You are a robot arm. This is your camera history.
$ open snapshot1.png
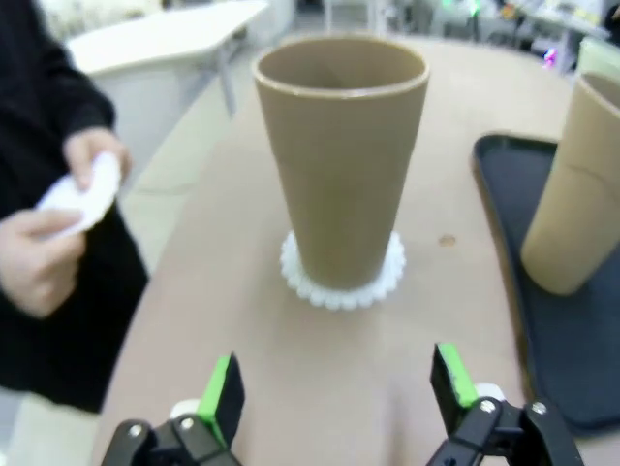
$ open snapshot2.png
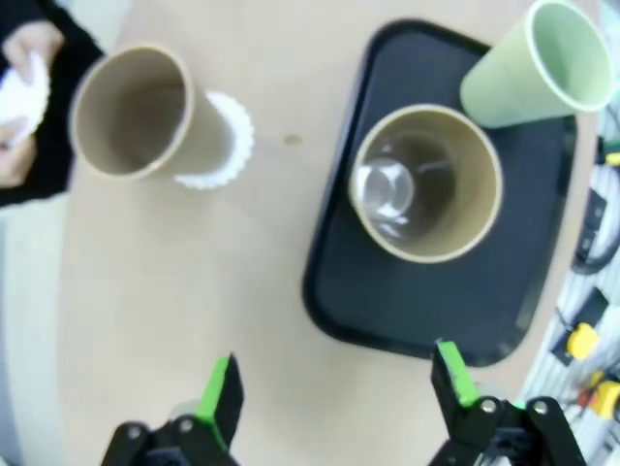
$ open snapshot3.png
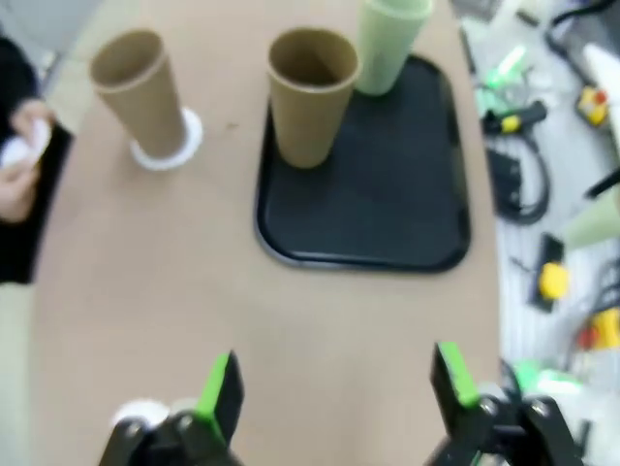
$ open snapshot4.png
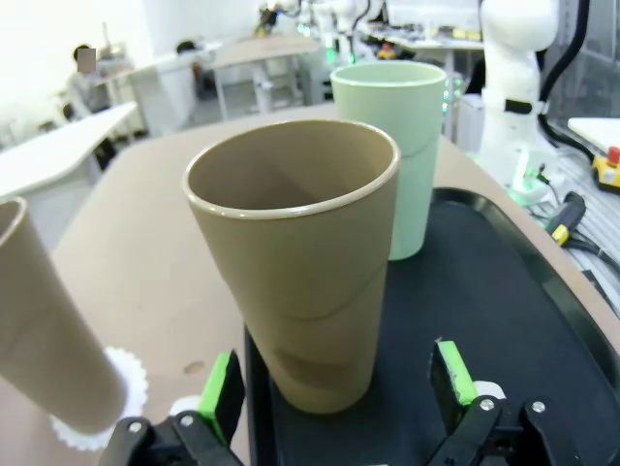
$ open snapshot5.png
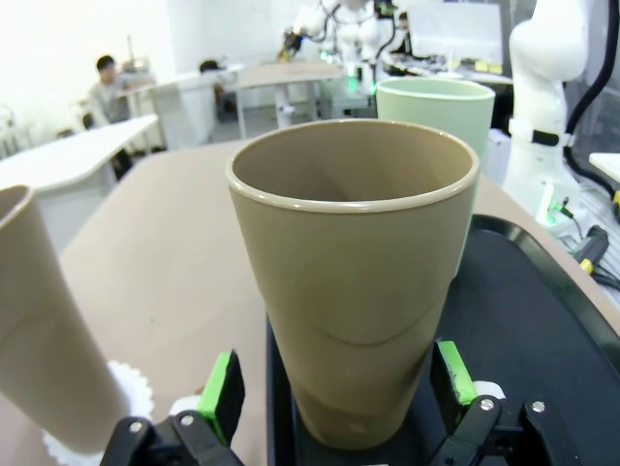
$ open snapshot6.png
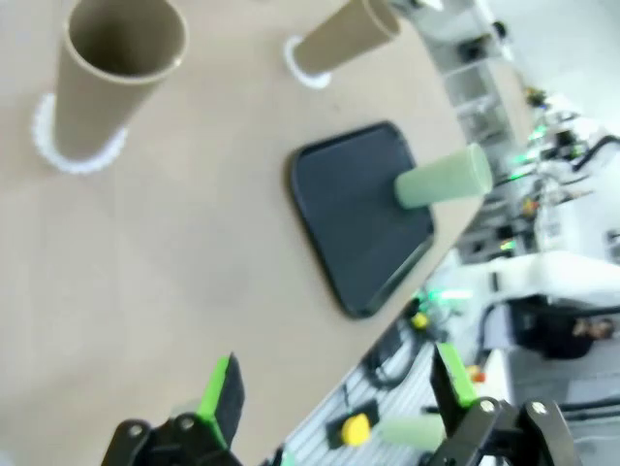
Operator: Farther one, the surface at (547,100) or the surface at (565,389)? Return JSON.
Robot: {"estimate": "surface at (565,389)"}
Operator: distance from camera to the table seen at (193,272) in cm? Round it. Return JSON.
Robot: {"estimate_cm": 35}
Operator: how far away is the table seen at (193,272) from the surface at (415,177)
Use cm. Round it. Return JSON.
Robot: {"estimate_cm": 43}
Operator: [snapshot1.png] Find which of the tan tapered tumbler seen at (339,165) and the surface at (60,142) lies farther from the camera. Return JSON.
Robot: {"estimate": "surface at (60,142)"}
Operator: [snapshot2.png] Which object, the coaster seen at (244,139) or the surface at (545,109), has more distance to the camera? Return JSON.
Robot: {"estimate": "coaster seen at (244,139)"}
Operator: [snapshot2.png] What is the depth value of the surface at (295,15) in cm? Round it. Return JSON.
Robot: {"estimate_cm": 32}
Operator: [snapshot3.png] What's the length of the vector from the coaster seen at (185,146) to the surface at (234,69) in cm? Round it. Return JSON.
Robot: {"estimate_cm": 15}
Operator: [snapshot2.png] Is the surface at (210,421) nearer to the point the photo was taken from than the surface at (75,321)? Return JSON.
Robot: {"estimate": true}
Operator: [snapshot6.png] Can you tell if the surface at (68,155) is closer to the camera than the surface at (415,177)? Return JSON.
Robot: {"estimate": true}
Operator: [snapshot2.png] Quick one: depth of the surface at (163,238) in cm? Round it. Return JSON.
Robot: {"estimate_cm": 35}
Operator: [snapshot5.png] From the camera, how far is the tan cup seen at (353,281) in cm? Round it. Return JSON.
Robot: {"estimate_cm": 9}
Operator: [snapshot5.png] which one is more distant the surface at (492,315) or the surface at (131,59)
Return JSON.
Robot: {"estimate": "surface at (131,59)"}
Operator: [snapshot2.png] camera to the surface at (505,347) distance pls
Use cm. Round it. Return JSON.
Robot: {"estimate_cm": 35}
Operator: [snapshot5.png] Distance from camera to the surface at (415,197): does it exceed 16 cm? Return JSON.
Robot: {"estimate": false}
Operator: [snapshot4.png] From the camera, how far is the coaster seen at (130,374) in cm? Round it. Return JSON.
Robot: {"estimate_cm": 24}
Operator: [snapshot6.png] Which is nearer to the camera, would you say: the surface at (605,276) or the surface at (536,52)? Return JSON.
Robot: {"estimate": "surface at (605,276)"}
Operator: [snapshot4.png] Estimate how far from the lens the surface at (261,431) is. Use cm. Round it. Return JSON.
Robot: {"estimate_cm": 19}
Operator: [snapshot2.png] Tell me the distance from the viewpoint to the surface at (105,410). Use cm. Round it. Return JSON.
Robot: {"estimate_cm": 38}
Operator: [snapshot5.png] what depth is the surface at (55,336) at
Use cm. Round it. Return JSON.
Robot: {"estimate_cm": 14}
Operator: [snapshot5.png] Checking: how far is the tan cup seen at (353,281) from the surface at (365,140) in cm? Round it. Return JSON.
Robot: {"estimate_cm": 8}
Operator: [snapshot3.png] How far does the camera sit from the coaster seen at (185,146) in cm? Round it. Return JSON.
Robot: {"estimate_cm": 42}
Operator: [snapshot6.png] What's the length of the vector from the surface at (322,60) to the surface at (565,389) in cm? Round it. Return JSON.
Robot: {"estimate_cm": 365}
